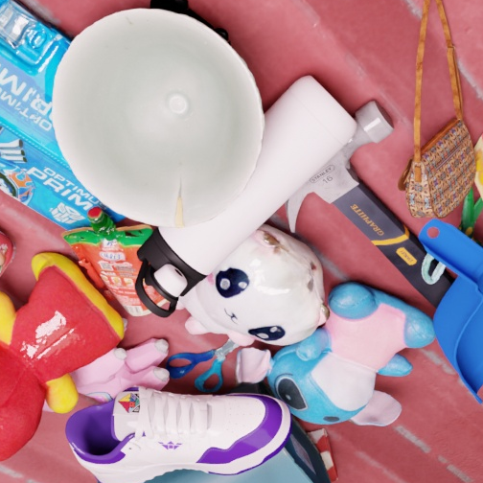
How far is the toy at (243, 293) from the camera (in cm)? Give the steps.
Edges: (177, 302), (326, 302)
Actual size across the line of sight ≈ 14.9 cm
Size in the image = 326 − 177 = 149 px
Focal length ≈ 880 px
Depth = focal length × actual size / size in the image = 880 × 14.9 / 149 = 88.0 cm
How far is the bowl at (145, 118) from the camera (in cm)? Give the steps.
Edges: (160, 8), (160, 227)
Actual size across the line of sight ≈ 17.5 cm
Size in the image = 227 − 8 = 219 px
Depth = focal length × actual size / size in the image = 880 × 17.5 / 219 = 70.3 cm
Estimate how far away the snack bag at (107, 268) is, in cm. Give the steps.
Edges: (91, 209), (150, 314)
Actual size across the line of sight ≈ 11.5 cm
Size in the image = √((150 − 91)² + (314 − 209)²) = 120 px
Depth = focal length × actual size / size in the image = 880 × 11.5 / 120 = 84.3 cm
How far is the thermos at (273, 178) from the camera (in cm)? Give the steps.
Edges: (138, 295), (335, 98)
Actual size across the line of sight ≈ 24.0 cm
Size in the image = √((335 − 138)² + (295 − 98)²) = 279 px
Depth = focal length × actual size / size in the image = 880 × 24.0 / 279 = 75.7 cm
